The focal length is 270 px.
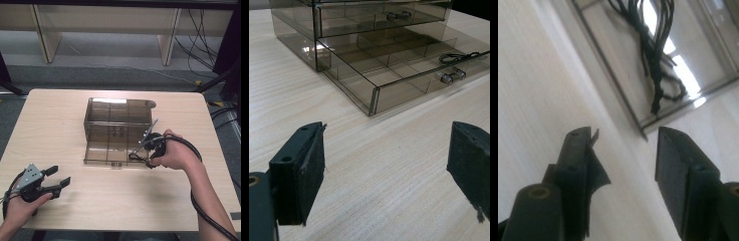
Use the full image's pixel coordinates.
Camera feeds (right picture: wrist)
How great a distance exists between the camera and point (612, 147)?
15.9cm

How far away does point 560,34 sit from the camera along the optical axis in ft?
0.51

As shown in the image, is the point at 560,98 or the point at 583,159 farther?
the point at 560,98

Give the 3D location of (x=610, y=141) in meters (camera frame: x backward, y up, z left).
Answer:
(-0.159, -0.012, 0.005)

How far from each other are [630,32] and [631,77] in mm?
26

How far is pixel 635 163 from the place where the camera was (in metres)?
0.16

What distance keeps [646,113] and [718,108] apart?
0.04 meters

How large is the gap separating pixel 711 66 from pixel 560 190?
0.407 ft

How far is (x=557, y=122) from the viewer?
0.16 meters

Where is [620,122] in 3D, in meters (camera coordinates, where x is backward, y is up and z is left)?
(-0.159, -0.001, -0.001)

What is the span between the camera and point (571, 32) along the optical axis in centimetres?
15.6

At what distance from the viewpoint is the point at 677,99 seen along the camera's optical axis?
0.525 feet

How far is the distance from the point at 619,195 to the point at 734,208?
104 millimetres

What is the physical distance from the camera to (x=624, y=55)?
0.16 m

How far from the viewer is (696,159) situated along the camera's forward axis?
0.07 m

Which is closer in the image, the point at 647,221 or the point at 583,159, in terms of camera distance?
the point at 583,159

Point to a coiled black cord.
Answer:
(653, 37)
